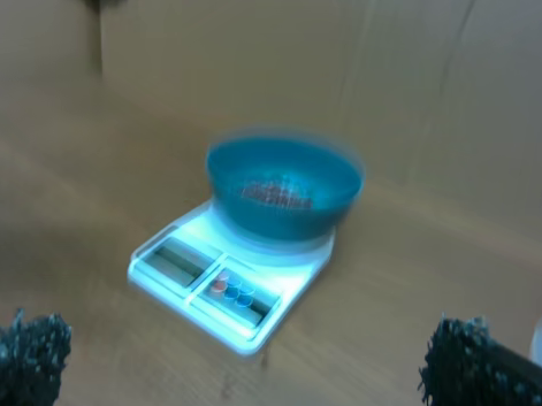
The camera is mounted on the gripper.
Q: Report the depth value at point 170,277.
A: It's 35.2 cm away.
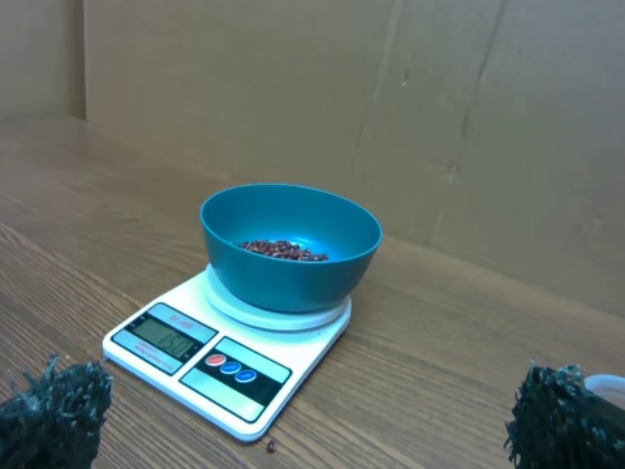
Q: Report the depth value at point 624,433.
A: It's 6.6 cm away.
